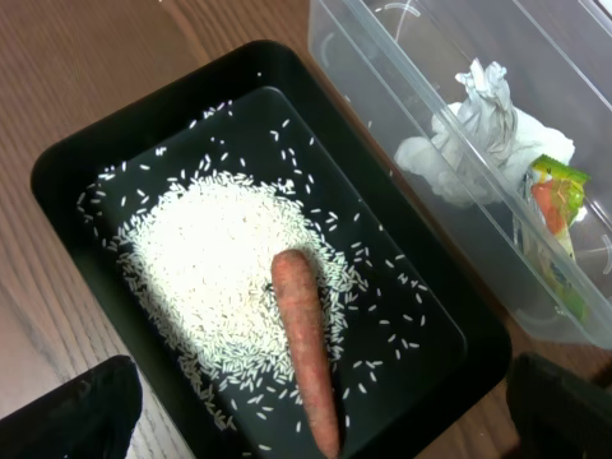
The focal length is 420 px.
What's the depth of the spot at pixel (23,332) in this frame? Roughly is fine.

Looks like 265 millimeters.

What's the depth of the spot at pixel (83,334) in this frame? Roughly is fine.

Looks like 267 millimeters.

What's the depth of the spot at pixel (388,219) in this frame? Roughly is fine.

Looks like 292 millimeters.

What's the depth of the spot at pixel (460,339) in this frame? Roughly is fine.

Looks like 283 millimeters.

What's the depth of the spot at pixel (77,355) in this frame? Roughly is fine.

Looks like 264 millimeters.

